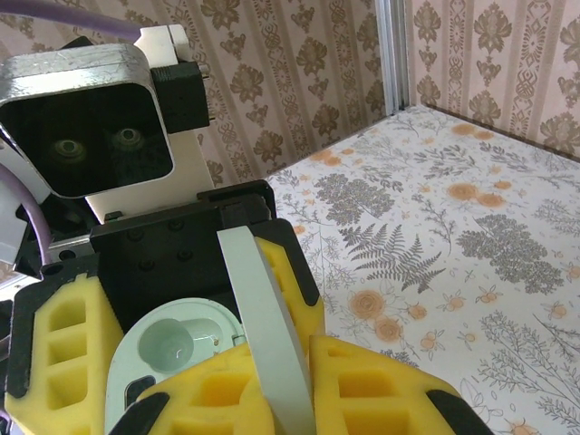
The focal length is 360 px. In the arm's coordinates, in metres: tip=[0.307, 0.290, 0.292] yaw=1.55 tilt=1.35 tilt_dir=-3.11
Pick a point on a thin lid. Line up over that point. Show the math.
Thin lid: at (262, 317)
Where the gripper would land: (297, 352)
Error right in the image: about 0.000 m
Error up in the image: about -0.010 m (measured in the arm's xy plane; from this camera angle, the point appears above the landing spot)
Image right, in the arm's axes = (cos(yaw), sin(yaw)) = (cos(1.55), sin(1.55)) = (0.021, 1.000)
Image up, in the arm's axes = (-sin(yaw), cos(yaw)) = (-1.000, 0.021)
Move = error right * image right + error up * image up = 0.000 * (0.021, 1.000) + (-0.010) * (-1.000, 0.021) = (0.010, 0.000) m
Target = tip + move = (0.307, 0.290) + (0.010, 0.000) = (0.317, 0.290) m
Length of the move = sqrt(0.010^2 + 0.000^2) = 0.010 m
Lined up before moving (within 0.02 m)? 0.010 < 0.02, so yes
